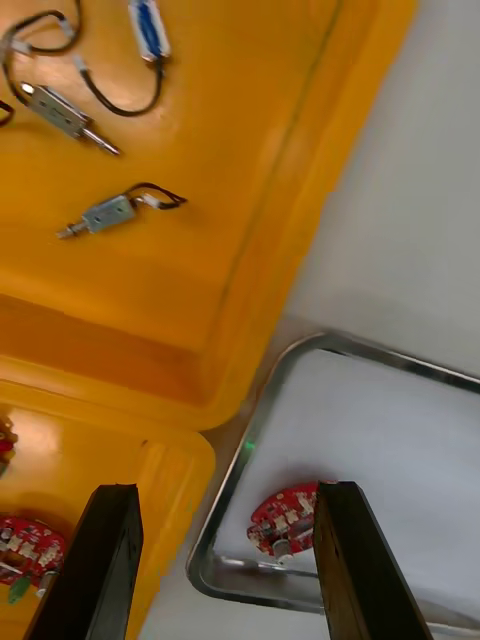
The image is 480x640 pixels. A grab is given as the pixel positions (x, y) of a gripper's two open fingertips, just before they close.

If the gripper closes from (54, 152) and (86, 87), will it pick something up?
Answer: Yes

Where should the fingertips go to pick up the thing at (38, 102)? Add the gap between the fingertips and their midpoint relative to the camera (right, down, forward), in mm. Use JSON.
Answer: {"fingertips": [[57, 149], [86, 91]], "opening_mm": 37, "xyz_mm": [-93, -111, 228]}

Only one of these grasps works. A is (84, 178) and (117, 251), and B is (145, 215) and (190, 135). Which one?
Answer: A

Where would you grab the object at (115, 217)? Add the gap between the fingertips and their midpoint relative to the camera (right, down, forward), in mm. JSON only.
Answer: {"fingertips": [[86, 189], [113, 243]], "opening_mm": 37, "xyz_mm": [-82, -59, 247]}

